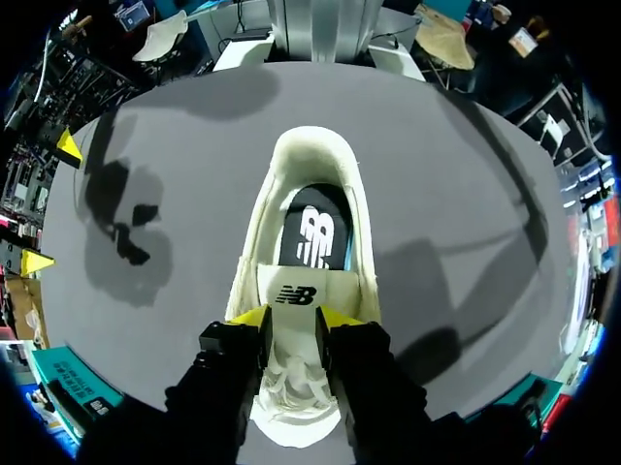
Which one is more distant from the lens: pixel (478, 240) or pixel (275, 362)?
pixel (478, 240)
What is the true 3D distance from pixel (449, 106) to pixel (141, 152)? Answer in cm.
around 53.7 centimetres
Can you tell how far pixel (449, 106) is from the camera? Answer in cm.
around 24.6 centimetres
